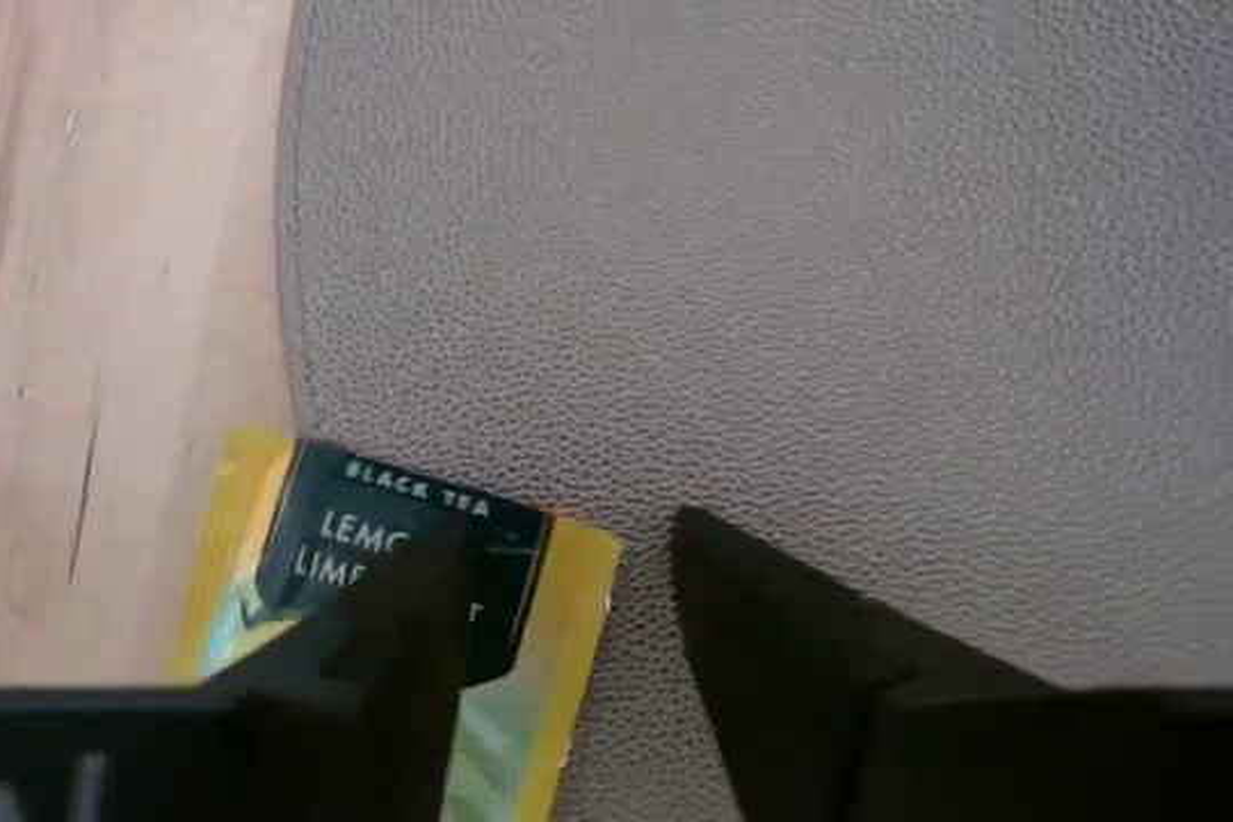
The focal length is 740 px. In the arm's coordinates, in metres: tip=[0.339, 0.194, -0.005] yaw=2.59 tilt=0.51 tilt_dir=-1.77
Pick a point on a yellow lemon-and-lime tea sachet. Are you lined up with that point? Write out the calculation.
Yellow lemon-and-lime tea sachet: pixel (316, 510)
Spot straight below the gripper: (576, 546)
Gap right in the picture ≈ -0.038 m
Gap up in the picture ≈ 0.006 m
Picture right, in the arm's axes = (cos(yaw), sin(yaw)) = (cos(2.59), sin(2.59)) = (-0.852, 0.524)
Picture up, in the arm's axes = (-sin(yaw), cos(yaw)) = (-0.524, -0.852)
Move = gap right * picture right + gap up * picture up = -0.038 * (-0.852, 0.524) + 0.006 * (-0.524, -0.852) = (0.029, -0.025) m
New position = tip + move = (0.339, 0.194) + (0.029, -0.025) = (0.368, 0.169) m
Length of the move = sqrt(0.029^2 + (-0.025)^2) = 0.038 m
Lined up (within 0.02 m)? 0.038 >= 0.02, so no
